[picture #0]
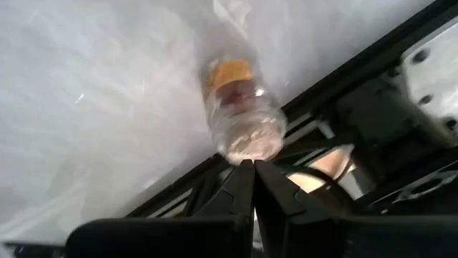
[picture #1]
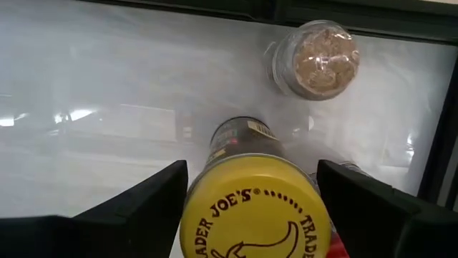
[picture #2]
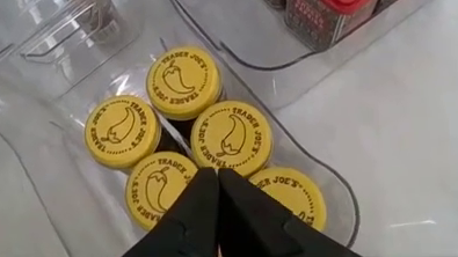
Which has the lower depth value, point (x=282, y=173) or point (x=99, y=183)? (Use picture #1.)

point (x=282, y=173)

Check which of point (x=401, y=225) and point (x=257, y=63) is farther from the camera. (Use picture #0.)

point (x=257, y=63)

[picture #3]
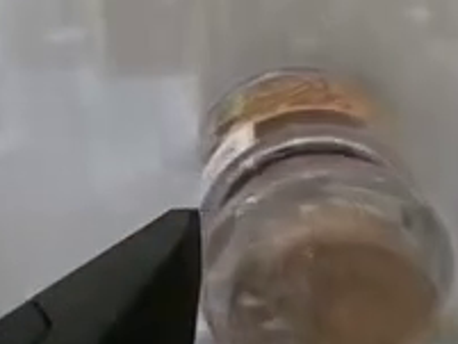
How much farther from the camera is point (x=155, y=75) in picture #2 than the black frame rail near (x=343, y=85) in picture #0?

9.5 cm

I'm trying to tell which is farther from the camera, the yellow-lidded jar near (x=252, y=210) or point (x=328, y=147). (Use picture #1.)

point (x=328, y=147)

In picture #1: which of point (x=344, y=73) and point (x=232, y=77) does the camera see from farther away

point (x=232, y=77)

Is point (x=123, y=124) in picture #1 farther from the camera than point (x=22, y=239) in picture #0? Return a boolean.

false

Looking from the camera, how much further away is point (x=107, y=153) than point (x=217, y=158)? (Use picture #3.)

roughly 2.1 cm

